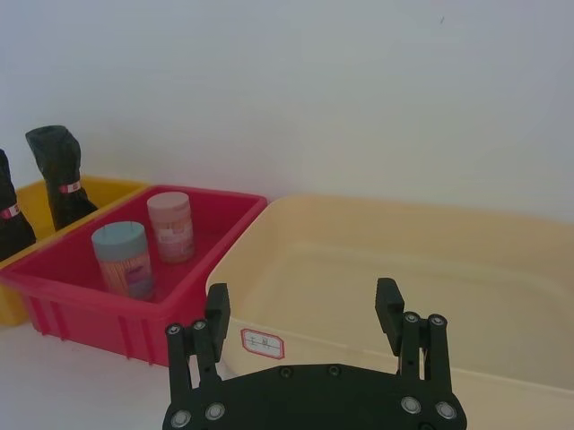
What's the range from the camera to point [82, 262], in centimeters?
38.8cm
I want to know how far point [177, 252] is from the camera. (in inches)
17.1in
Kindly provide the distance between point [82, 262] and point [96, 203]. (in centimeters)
17.2cm
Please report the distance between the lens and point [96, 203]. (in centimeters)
53.1cm
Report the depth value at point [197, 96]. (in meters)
0.450m
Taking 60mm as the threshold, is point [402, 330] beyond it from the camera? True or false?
True
